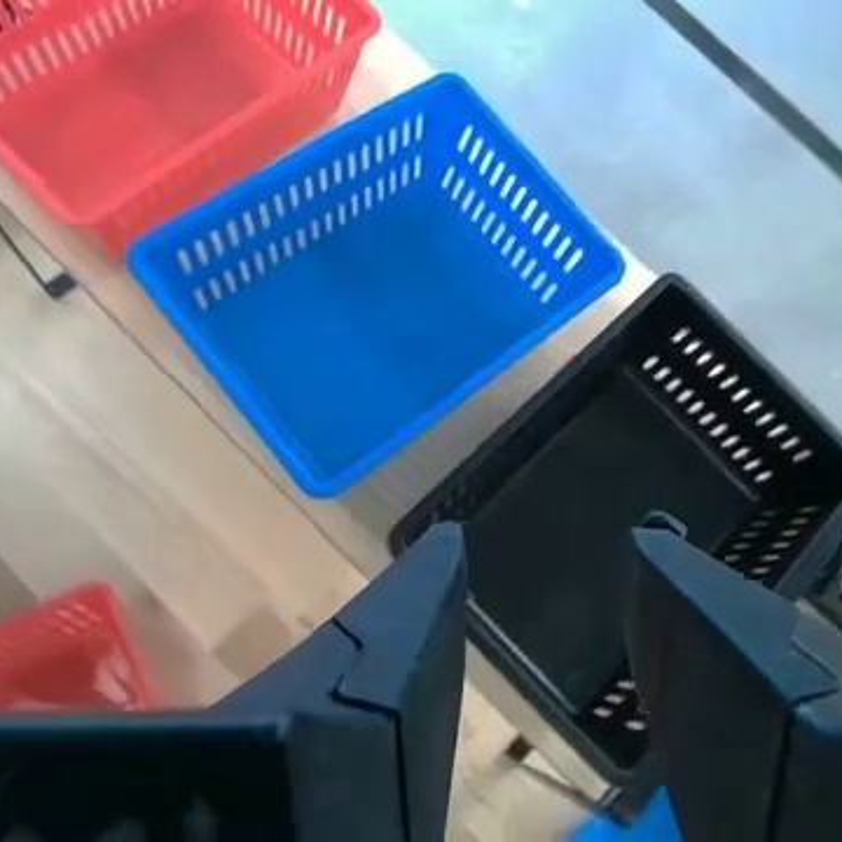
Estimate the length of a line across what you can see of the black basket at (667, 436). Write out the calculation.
Physical size: about 15.6 cm
Edges: (502, 671), (785, 381)
Apparent size = sqrt((785 - 502)^2 + (671 - 381)^2) = 405 px
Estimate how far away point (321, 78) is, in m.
0.316
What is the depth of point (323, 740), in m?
0.037
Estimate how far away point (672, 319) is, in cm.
31.1
